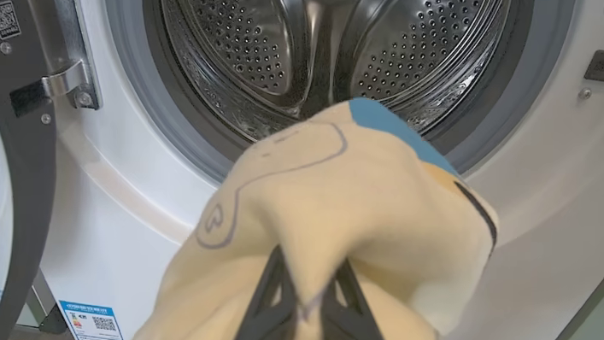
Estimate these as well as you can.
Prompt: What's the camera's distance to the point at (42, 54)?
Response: 29.5 centimetres

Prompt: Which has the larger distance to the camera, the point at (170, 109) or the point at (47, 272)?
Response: the point at (47, 272)

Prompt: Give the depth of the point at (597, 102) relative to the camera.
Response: 31.4 centimetres

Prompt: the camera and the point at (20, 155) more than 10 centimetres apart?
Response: yes

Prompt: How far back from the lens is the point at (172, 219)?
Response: 42.0 centimetres

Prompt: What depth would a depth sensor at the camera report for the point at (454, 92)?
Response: 37.1 centimetres

